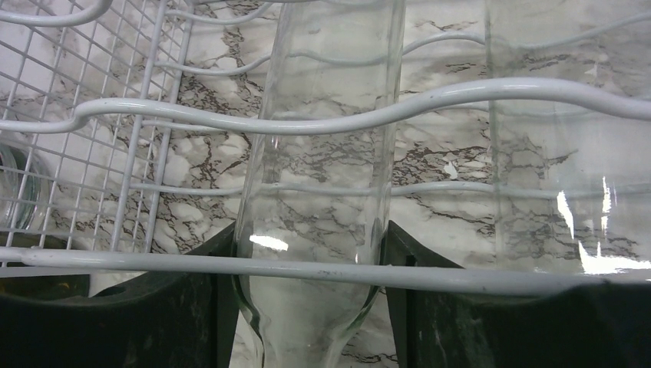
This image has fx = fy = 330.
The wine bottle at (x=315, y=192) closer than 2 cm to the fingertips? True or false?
False
